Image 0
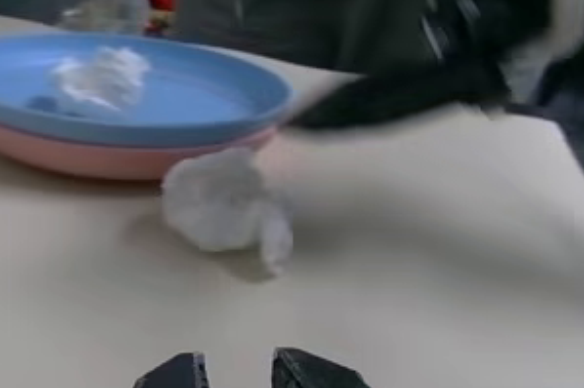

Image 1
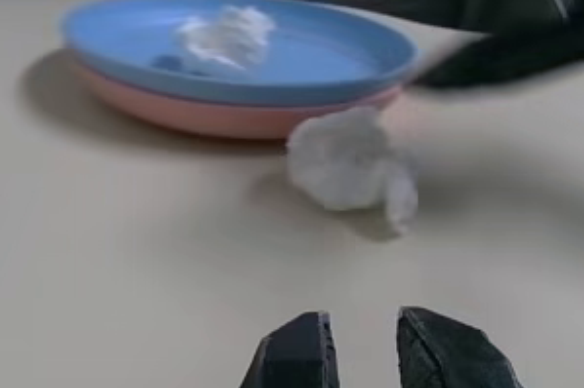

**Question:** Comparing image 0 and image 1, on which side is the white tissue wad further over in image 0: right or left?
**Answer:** left

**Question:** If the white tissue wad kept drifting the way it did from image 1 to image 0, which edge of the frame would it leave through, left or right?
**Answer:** left

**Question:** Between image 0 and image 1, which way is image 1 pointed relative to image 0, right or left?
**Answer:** left

